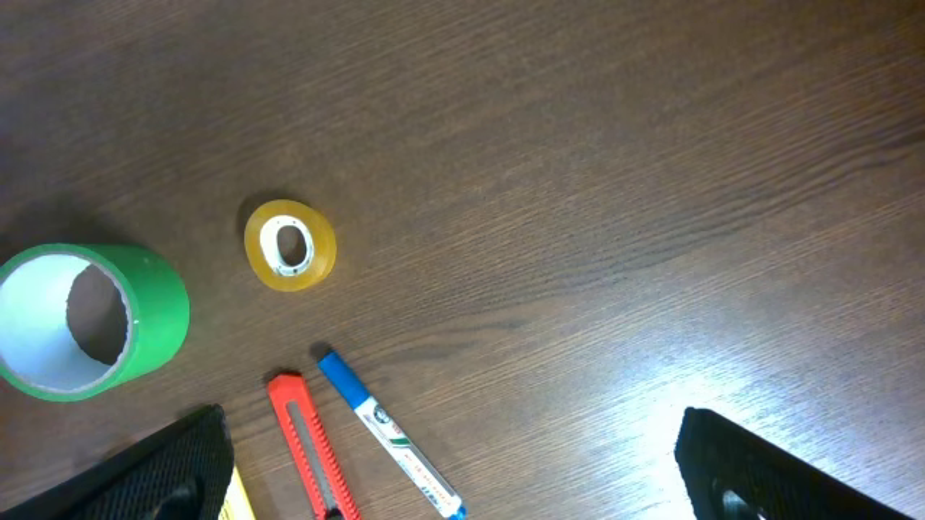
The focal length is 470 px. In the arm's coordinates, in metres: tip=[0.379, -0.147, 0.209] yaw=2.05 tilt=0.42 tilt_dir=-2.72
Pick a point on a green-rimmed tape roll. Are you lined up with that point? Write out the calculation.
Green-rimmed tape roll: pixel (49, 369)
Where the gripper would land: (452, 308)
Error right in the image ≈ -0.241 m
Error up in the image ≈ -0.034 m
Image right, in the arm's axes = (cos(yaw), sin(yaw)) = (cos(2.05), sin(2.05)) = (-0.461, 0.887)
Image up, in the arm's axes = (-sin(yaw), cos(yaw)) = (-0.887, -0.461)
Move = error right × image right + error up × image up = -0.241 × (-0.461, 0.887) + (-0.034) × (-0.887, -0.461) = (0.141, -0.198) m
Goal = tip + move = (0.379, -0.147) + (0.141, -0.198) = (0.520, -0.345) m
Length of the move = √(0.141² + (-0.198)²) = 0.243 m
Lined up (within 0.02 m)? 0.243 ≥ 0.02, so no
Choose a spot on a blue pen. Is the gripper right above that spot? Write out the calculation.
Blue pen: pixel (402, 449)
Where the gripper would land: (452, 308)
Error right in the image ≈ -0.031 m
Error up in the image ≈ -0.091 m
Image right, in the arm's axes = (cos(yaw), sin(yaw)) = (cos(2.05), sin(2.05)) = (-0.461, 0.887)
Image up, in the arm's axes = (-sin(yaw), cos(yaw)) = (-0.887, -0.461)
Move = error right × image right + error up × image up = -0.031 × (-0.461, 0.887) + (-0.091) × (-0.887, -0.461) = (0.095, 0.014) m
Goal = tip + move = (0.379, -0.147) + (0.095, 0.014) = (0.474, -0.133) m
Length of the move = √(0.095² + 0.014²) = 0.096 m
Lined up (within 0.02 m)? 0.096 ≥ 0.02, so no
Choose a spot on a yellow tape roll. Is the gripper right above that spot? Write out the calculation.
Yellow tape roll: pixel (281, 214)
Where the gripper would land: (452, 308)
Error right in the image ≈ -0.106 m
Error up in the image ≈ 0.060 m
Image right, in the arm's axes = (cos(yaw), sin(yaw)) = (cos(2.05), sin(2.05)) = (-0.461, 0.887)
Image up, in the arm's axes = (-sin(yaw), cos(yaw)) = (-0.887, -0.461)
Move = error right × image right + error up × image up = -0.106 × (-0.461, 0.887) + 0.060 × (-0.887, -0.461) = (-0.004, -0.122) m
Goal = tip + move = (0.379, -0.147) + (-0.004, -0.122) = (0.375, -0.269) m
Length of the move = √((-0.004)² + (-0.122)²) = 0.122 m
Lined up (within 0.02 m)? 0.122 ≥ 0.02, so no
